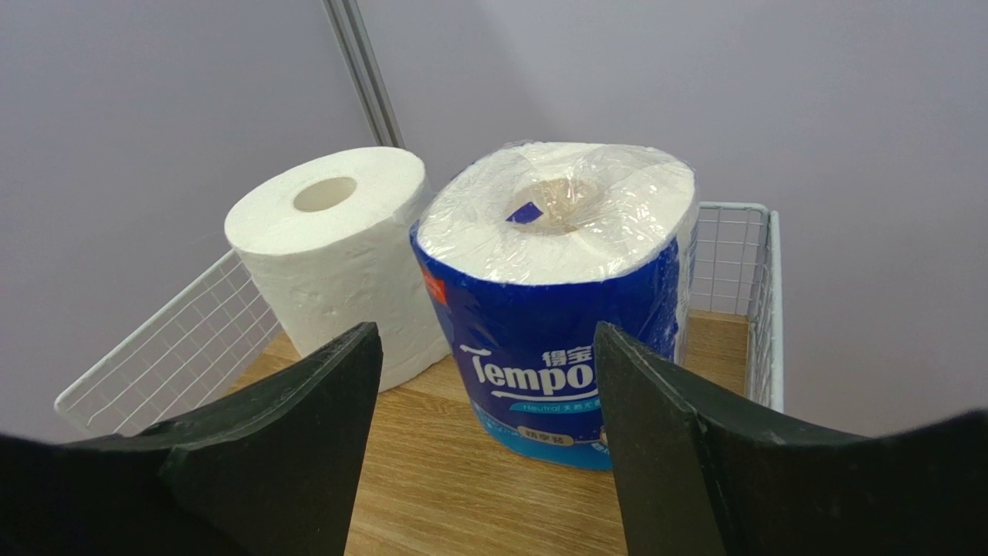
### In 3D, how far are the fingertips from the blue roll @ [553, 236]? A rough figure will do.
5 centimeters

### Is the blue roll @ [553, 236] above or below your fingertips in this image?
above

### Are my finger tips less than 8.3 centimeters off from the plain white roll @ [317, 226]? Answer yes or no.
no

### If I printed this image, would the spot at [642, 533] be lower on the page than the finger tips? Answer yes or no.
yes

